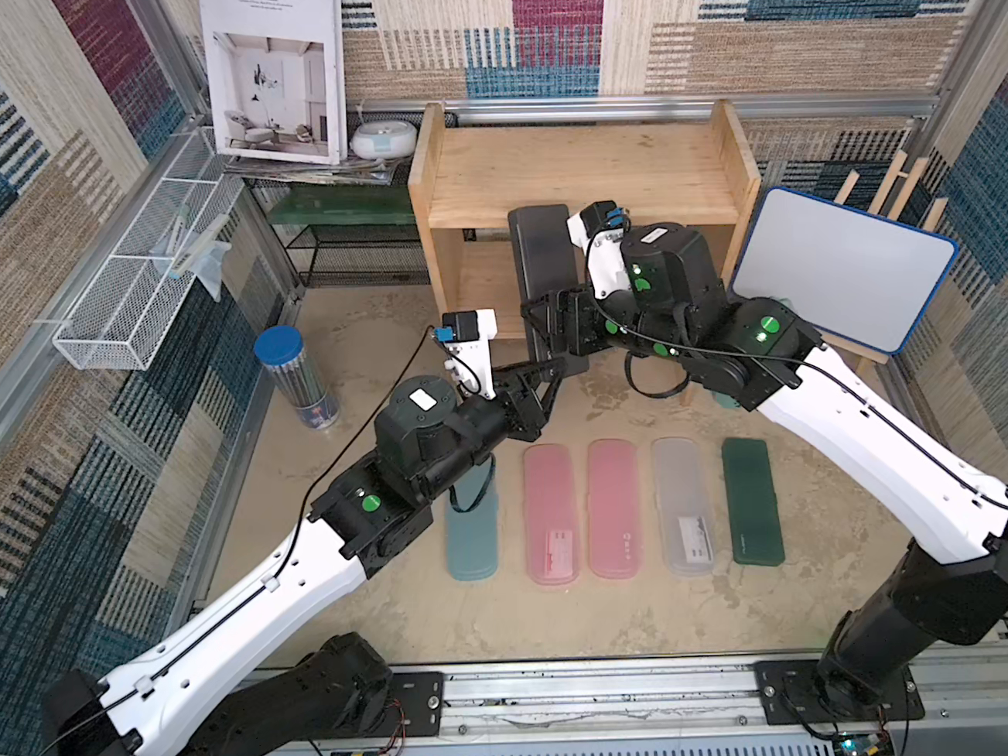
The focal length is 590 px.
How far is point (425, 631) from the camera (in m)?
0.817
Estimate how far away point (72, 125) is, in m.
0.704
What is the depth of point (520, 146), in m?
0.791
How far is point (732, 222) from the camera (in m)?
0.708
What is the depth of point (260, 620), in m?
0.441
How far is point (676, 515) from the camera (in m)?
0.896
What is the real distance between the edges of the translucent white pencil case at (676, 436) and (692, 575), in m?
0.218
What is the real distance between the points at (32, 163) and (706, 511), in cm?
97.0
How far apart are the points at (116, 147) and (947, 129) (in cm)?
125.6
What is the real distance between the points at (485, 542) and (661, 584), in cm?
26.5
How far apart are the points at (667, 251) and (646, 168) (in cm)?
33.4
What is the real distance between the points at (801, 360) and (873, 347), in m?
0.646
